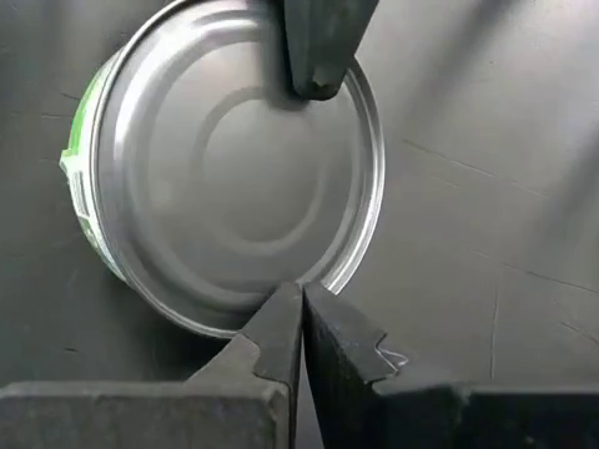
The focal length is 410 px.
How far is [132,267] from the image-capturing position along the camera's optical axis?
0.320 feet

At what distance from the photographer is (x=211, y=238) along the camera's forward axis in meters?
0.107

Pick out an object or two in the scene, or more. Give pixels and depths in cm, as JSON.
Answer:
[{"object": "silver lid", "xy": [236, 162], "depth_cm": 11.2}]

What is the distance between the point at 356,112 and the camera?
0.425 ft

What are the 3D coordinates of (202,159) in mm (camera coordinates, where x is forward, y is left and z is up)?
(108, 26, 18)

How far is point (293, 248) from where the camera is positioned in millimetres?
119

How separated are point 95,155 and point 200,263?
0.124 feet

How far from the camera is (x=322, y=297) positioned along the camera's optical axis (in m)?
0.094

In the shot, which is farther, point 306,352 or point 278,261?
point 278,261

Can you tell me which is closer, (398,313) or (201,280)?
(201,280)

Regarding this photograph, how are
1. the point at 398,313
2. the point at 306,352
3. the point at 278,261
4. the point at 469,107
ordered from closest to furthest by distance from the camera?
the point at 306,352, the point at 278,261, the point at 398,313, the point at 469,107

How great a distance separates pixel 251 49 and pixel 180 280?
0.068 m

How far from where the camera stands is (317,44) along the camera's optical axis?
101mm

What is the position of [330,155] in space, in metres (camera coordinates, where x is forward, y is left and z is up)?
(0.126, -0.009, 0.021)

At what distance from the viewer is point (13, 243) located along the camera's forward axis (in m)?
0.121

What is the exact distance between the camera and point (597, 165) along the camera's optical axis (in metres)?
0.215

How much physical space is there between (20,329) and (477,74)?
0.238 metres

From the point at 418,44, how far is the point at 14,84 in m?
0.194
